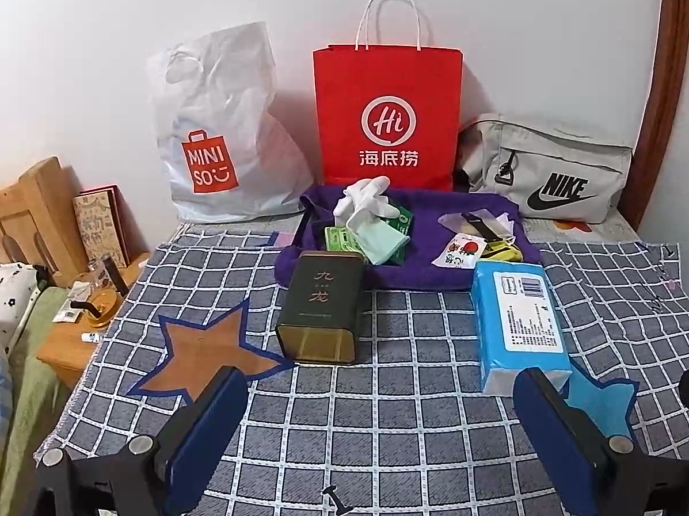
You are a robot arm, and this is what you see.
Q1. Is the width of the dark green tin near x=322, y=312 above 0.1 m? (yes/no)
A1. no

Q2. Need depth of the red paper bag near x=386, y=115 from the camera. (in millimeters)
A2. 514

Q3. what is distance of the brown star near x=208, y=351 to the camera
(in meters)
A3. 0.370

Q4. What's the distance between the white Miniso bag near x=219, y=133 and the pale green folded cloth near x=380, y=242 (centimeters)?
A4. 27.9

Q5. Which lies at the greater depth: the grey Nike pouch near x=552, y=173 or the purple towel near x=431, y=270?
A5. grey Nike pouch

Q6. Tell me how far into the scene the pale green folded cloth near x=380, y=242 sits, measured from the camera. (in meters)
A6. 0.478

